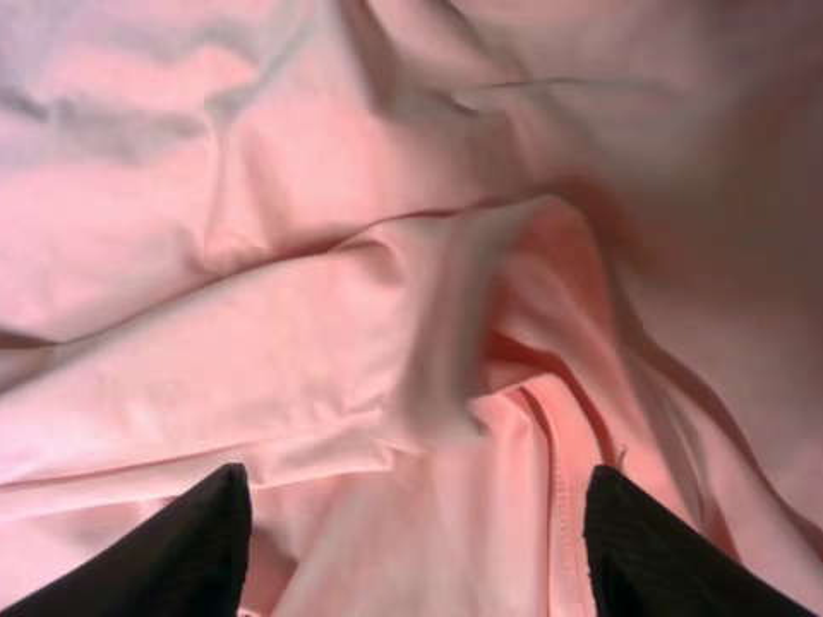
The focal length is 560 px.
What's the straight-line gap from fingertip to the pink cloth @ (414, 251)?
roughly 110 mm
